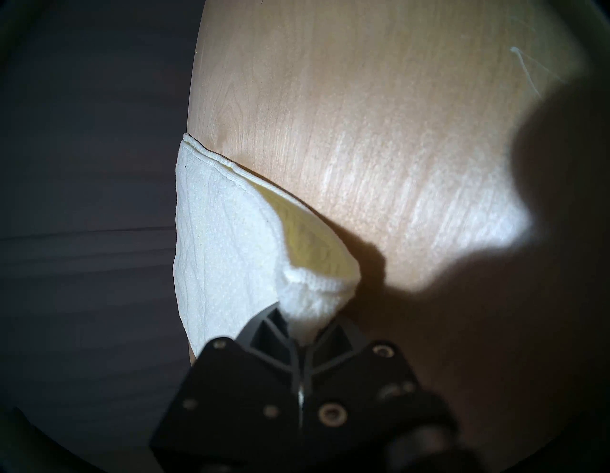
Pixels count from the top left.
Let me know the depth of the surface at column 401, row 62.

About 2.6 inches.

Is the surface at column 187, row 236 less than 20 inches away from where the picture was taken?

Yep.

Estimate the distance that separates the surface at column 280, row 347 and the surface at column 110, row 408.

About 66.0 inches.

How much more remote from the camera is the surface at column 110, row 408 than the surface at column 280, row 347?

About 35.6 inches.

